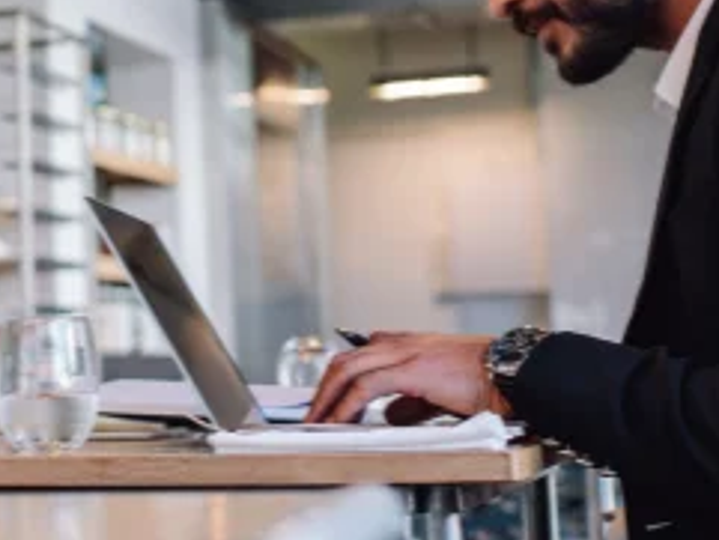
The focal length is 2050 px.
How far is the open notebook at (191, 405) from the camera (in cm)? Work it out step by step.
Opposite edges: (100, 395), (308, 402)
True size ≈ 22.5 cm
Size in pixels = √((308 - 100)² + (402 - 395)²) = 208 px
Depth = focal length × true size / size in pixels = 2050 × 22.5 / 208 = 221.8 cm
